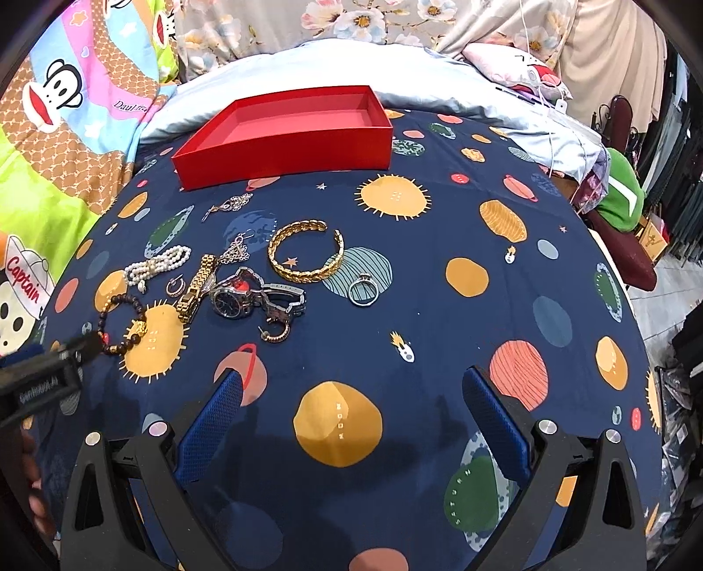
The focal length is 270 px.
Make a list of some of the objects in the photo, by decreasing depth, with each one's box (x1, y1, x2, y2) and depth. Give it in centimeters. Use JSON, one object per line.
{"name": "red box", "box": [172, 86, 393, 191], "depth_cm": 25.6}
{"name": "silver chain necklace", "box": [201, 193, 253, 222], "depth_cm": 24.0}
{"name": "gold bracelet", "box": [268, 220, 344, 283], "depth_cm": 21.1}
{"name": "white pearl bracelet", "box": [123, 246, 191, 294], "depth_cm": 18.3}
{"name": "gold wristwatch", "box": [175, 254, 219, 324], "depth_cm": 16.4}
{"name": "brown bead bracelet", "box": [97, 294, 147, 356], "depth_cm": 15.1}

